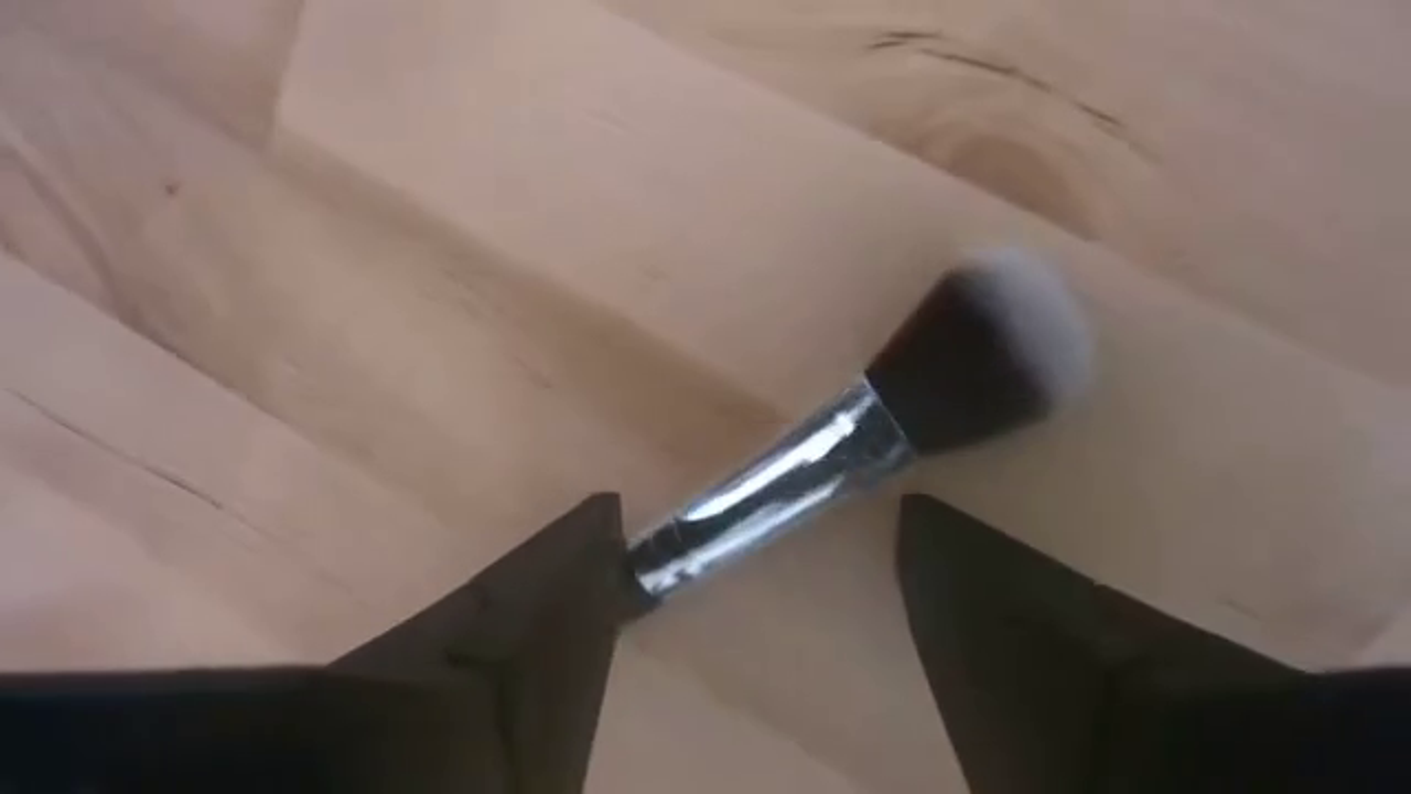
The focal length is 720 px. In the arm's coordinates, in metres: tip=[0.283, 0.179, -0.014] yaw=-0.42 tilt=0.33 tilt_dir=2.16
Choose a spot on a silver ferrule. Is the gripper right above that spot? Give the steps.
Silver ferrule: pixel (770, 488)
Going straight down, the gripper lands at: (768, 523)
Offset right in the picture: about 0.002 m
Offset up in the picture: about 0.008 m
Picture right, in the arm's axes = (cos(yaw), sin(yaw)) = (cos(-0.42), sin(-0.42)) = (0.913, -0.408)
Picture up, in the arm's axes = (-sin(yaw), cos(yaw)) = (0.408, 0.913)
Move = offset right * picture right + offset up * picture up = 0.002 * (0.913, -0.408) + 0.008 * (0.408, 0.913) = (0.005, 0.006) m
Target = tip + move = (0.283, 0.179) + (0.005, 0.006) = (0.288, 0.185) m
Length of the move = sqrt(0.005^2 + 0.006^2) = 0.008 m
Lined up (within 0.02 m)? 0.008 < 0.02, so yes
